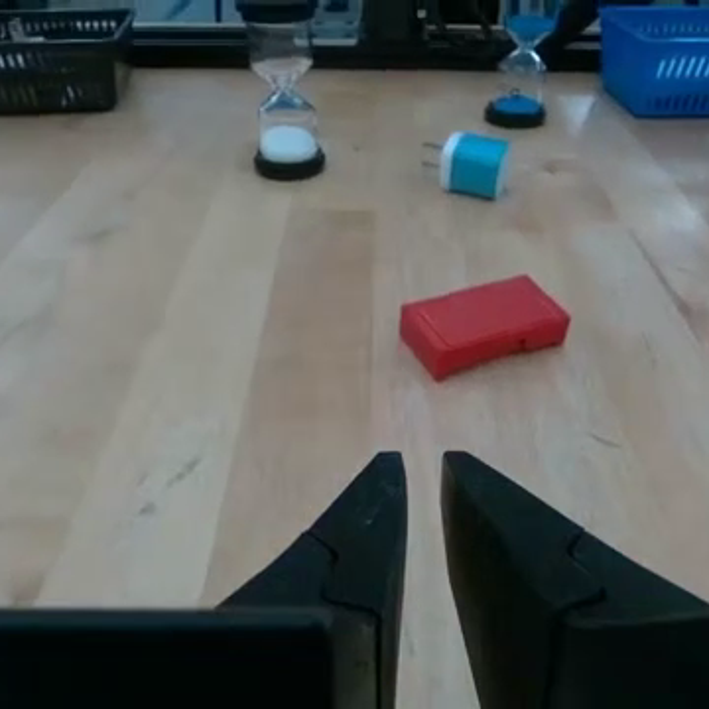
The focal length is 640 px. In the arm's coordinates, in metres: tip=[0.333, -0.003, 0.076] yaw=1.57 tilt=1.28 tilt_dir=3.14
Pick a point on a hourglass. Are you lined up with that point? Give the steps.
Hourglass: at (515, 111)
Going straight down, the gripper lands at: (400, 702)
Offset right in the image: about 0.103 m
Offset up in the image: about 0.400 m
Image right, in the arm's axes = (cos(yaw), sin(yaw)) = (cos(1.57), sin(1.57)) = (0.001, 1.000)
Image up, in the arm's axes = (-sin(yaw), cos(yaw)) = (-1.000, 0.001)
Move = offset right * image right + offset up * image up = 0.103 * (0.001, 1.000) + 0.400 * (-1.000, 0.001) = (-0.400, 0.103) m
Target = tip + move = (0.333, -0.003) + (-0.400, 0.103) = (-0.067, 0.100) m
Length of the move = sqrt((-0.400)^2 + 0.103^2) = 0.413 m
Lined up (within 0.02 m)? 0.413 >= 0.02, so no
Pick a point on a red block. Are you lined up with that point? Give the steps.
Red block: at (501, 318)
Going straight down, the gripper lands at: (400, 702)
Offset right in the image: about 0.047 m
Offset up in the image: about 0.140 m
Image right, in the arm's axes = (cos(yaw), sin(yaw)) = (cos(1.57), sin(1.57)) = (0.001, 1.000)
Image up, in the arm's axes = (-sin(yaw), cos(yaw)) = (-1.000, 0.001)
Move = offset right * image right + offset up * image up = 0.047 * (0.001, 1.000) + 0.140 * (-1.000, 0.001) = (-0.140, 0.047) m
Target = tip + move = (0.333, -0.003) + (-0.140, 0.047) = (0.193, 0.044) m
Length of the move = sqrt((-0.140)^2 + 0.047^2) = 0.148 m
Lined up (within 0.02 m)? 0.148 >= 0.02, so no
